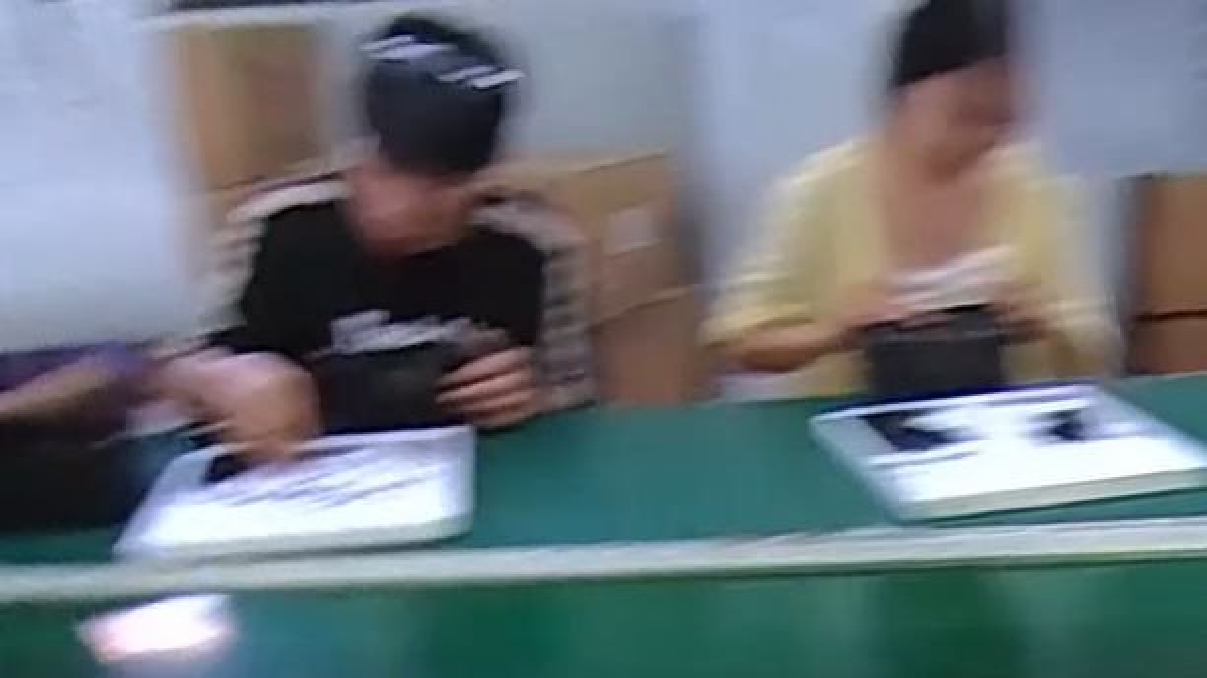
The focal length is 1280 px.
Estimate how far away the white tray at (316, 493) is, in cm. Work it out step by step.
Edges: (136, 508), (474, 482)
Real size ≈ 32.9 cm
Size in the image = √((474 - 136)² + (508 - 482)²) = 339 px
Depth = focal length · real size / size in the image = 1280 · 32.9 / 339 = 124.2 cm
